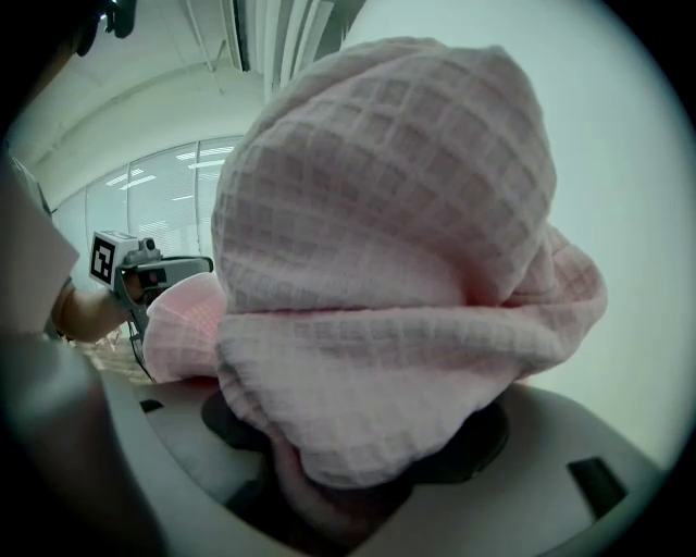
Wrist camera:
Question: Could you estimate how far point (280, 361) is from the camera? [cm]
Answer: about 8.8 cm

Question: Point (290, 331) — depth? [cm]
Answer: about 9.7 cm

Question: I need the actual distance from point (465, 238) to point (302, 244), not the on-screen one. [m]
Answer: about 0.108 m

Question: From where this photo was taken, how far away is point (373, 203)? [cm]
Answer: about 8.9 cm

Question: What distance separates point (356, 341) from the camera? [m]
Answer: about 0.093 m

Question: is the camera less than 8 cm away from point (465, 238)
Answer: nope

